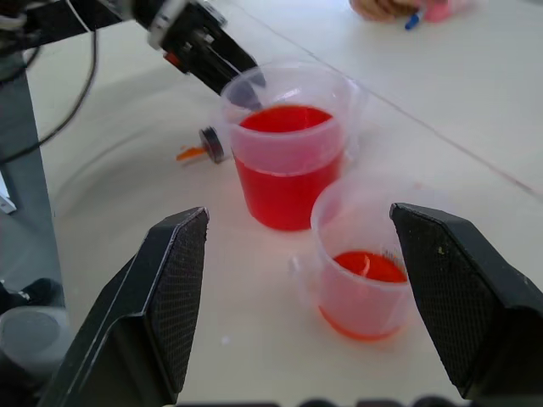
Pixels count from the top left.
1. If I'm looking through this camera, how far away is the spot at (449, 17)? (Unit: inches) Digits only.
21.1
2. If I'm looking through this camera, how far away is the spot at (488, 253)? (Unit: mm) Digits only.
67
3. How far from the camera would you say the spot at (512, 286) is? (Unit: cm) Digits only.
6.0
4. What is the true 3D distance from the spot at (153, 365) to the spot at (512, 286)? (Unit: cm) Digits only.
6.8
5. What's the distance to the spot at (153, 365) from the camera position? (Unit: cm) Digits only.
6.3
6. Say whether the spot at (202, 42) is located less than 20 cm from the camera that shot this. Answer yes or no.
no
